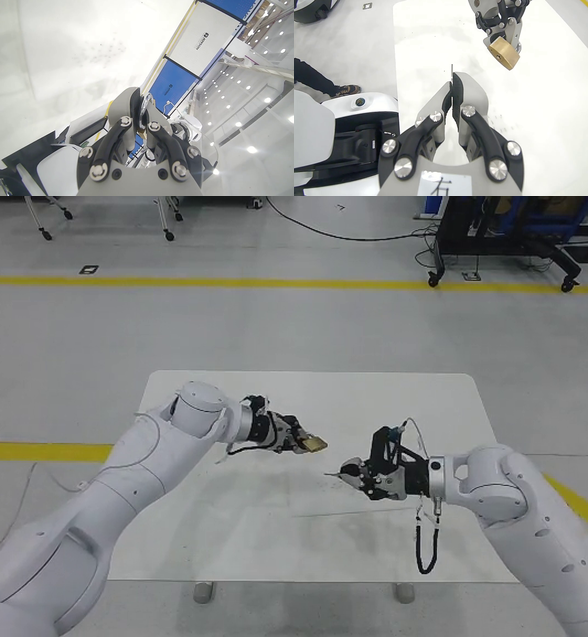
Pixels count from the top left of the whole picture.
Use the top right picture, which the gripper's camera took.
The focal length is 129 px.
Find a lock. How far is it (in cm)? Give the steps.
Pixel: (504, 52)
Edge pixels: (493, 41), (515, 64)
Size in pixels = sqrt((515 - 493)**2 + (64 - 41)**2) = 32 px
True size ~ 4.6 cm
Depth = focal length * true size / size in pixels = 129 * 4.6 / 32 = 18.5 cm
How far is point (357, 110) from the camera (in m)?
0.669
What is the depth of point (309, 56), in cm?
145.1
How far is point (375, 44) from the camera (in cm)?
141.8
